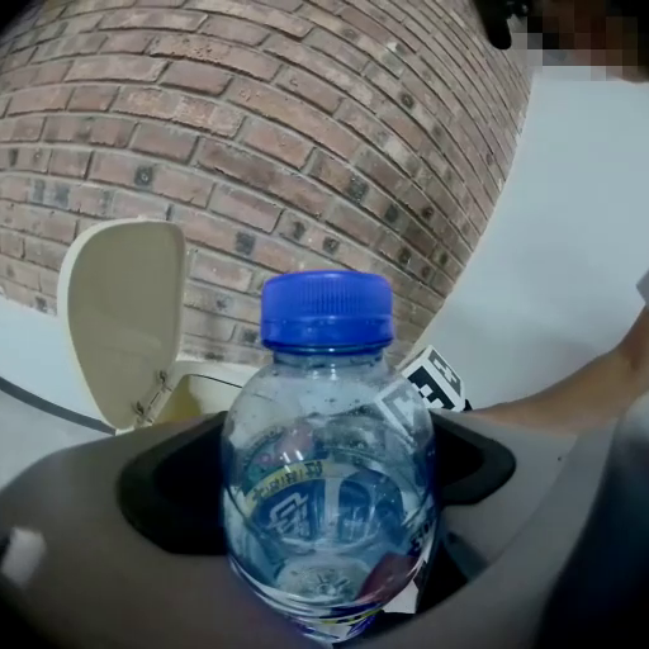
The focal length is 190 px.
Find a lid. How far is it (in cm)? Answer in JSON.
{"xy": [331, 309], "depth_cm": 7.5}
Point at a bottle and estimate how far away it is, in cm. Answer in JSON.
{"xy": [328, 437], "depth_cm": 6.8}
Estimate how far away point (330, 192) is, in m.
0.31
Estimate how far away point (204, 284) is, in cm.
31.8
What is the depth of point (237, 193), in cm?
26.1
